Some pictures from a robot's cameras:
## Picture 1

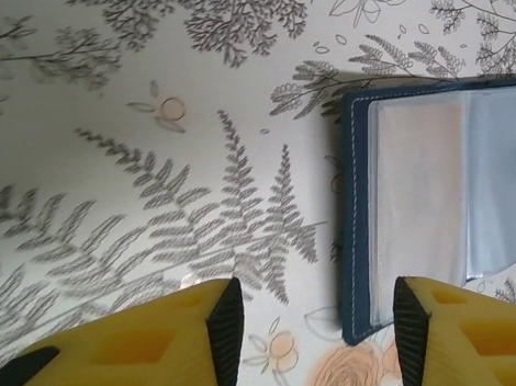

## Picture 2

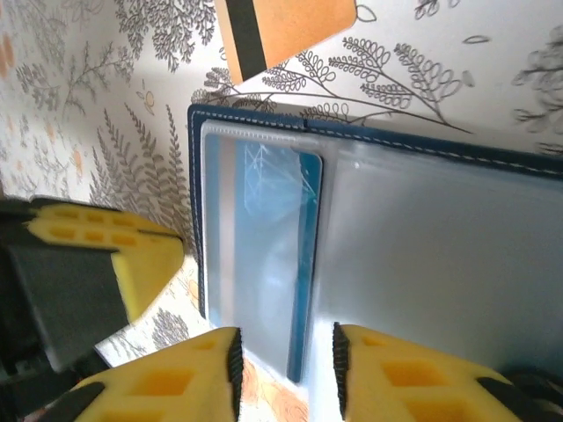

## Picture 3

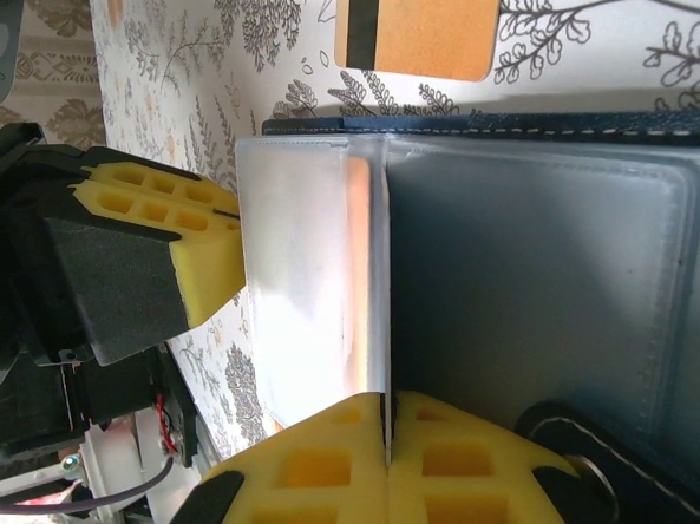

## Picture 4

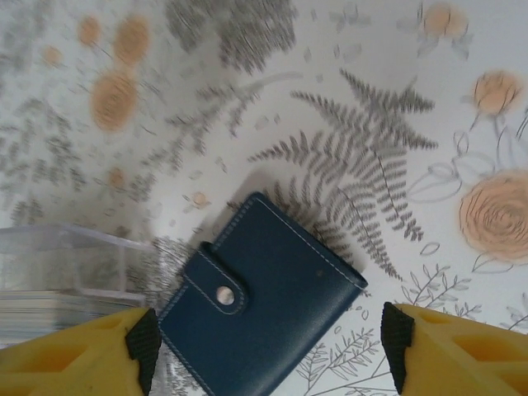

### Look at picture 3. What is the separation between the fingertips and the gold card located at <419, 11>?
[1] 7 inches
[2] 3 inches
2

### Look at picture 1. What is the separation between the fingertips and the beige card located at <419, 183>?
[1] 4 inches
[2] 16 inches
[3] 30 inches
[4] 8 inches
1

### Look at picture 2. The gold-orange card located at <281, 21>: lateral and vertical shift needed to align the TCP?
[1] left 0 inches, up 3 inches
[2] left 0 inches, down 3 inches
1

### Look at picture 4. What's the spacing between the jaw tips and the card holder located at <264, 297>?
3 inches

